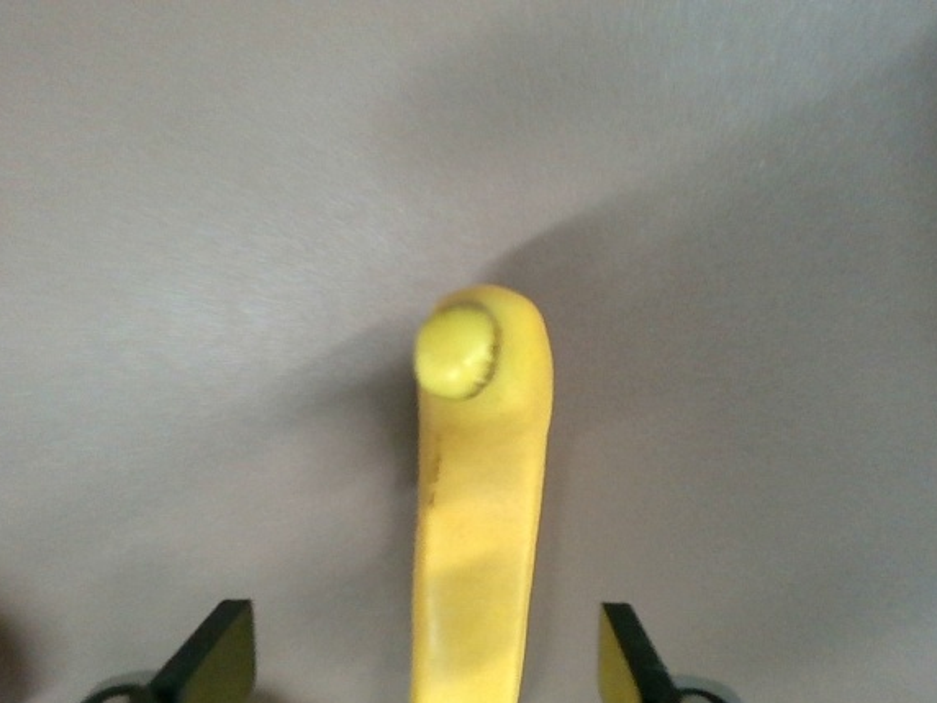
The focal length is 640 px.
how far should the hand go to the side and up or down to be in front of the long yellow banana at (484, 353)
Answer in mm. Reply in plain English.
Answer:
Needs 14 millimetres to the right and 75 millimetres up to point at the long yellow banana at (484, 353).
